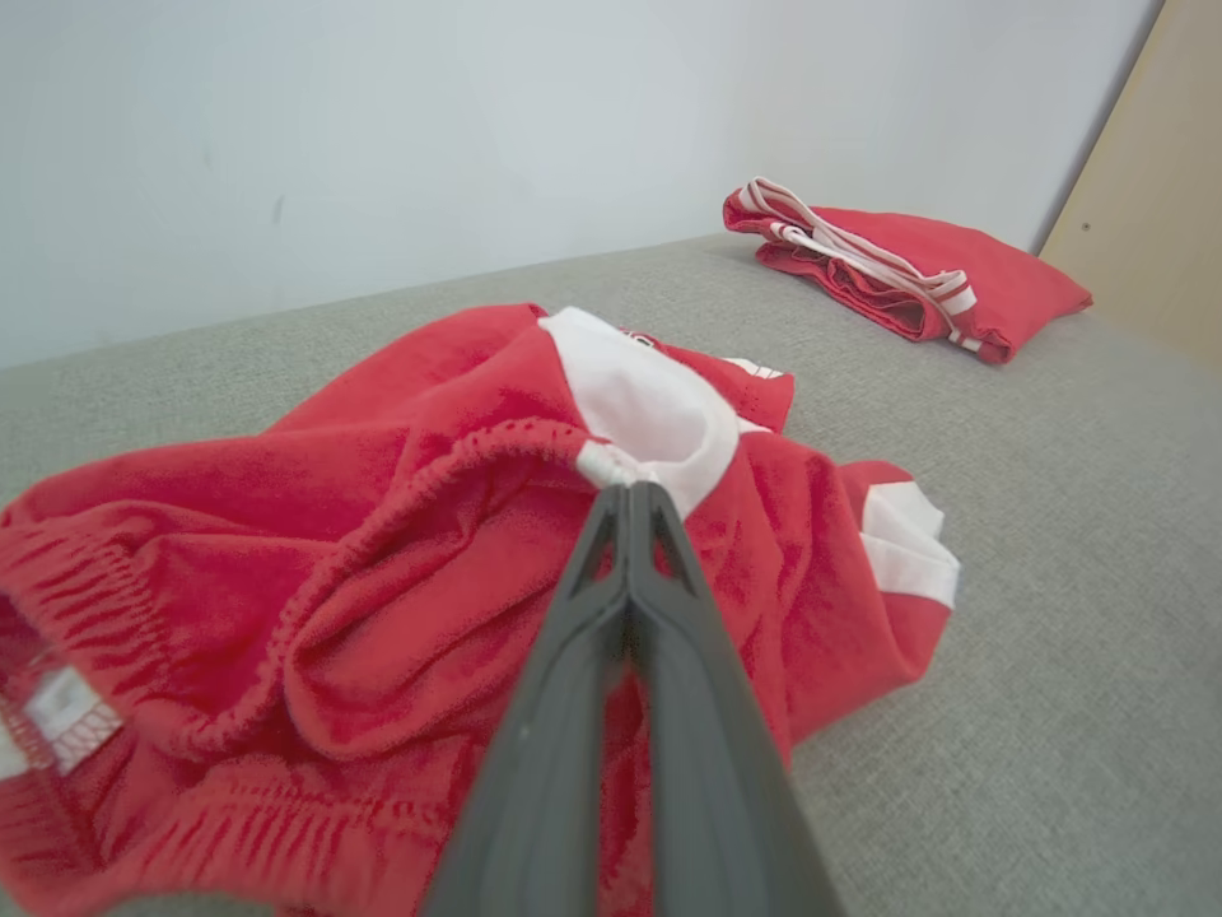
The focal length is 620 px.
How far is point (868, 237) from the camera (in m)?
0.384
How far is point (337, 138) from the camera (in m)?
0.405
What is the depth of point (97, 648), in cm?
11.3
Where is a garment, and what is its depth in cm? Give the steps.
Pixel: (990, 294)
Edge pixels: (724, 221), (1055, 317)
Size in pixels = √((1055 - 724)² + (317 - 221)²) = 345 px
True size ≈ 21.0 cm
Depth = focal length · true size / size in pixels = 620 · 21.0 / 345 = 37.7 cm
